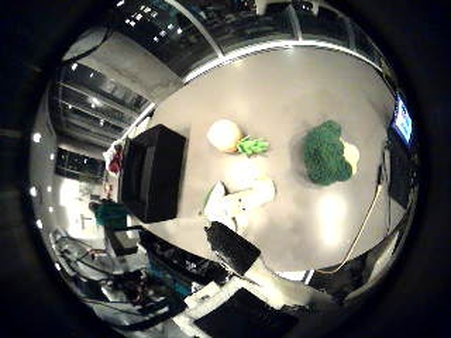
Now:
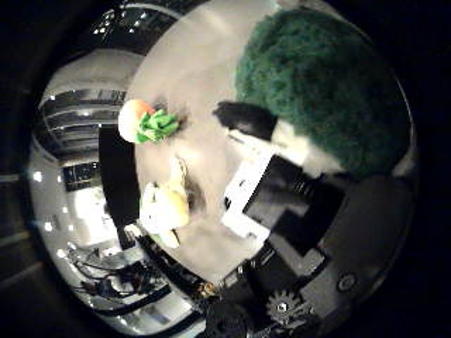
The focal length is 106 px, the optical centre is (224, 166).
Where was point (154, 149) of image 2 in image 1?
[229, 159]
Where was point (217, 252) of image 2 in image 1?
[279, 224]
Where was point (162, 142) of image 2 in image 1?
[242, 156]
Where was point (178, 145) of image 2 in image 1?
[260, 160]
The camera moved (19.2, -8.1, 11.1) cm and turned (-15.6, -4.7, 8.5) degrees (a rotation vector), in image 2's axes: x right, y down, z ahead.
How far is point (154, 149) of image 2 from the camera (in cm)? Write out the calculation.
Match in image 1: (229, 159)
Lens distortion: too large to triangulate
Estimated depth ≈ 21.2 cm
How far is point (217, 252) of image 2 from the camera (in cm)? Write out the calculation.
Match in image 1: (279, 224)
Lens distortion: too large to triangulate
Estimated depth ≈ 14.3 cm
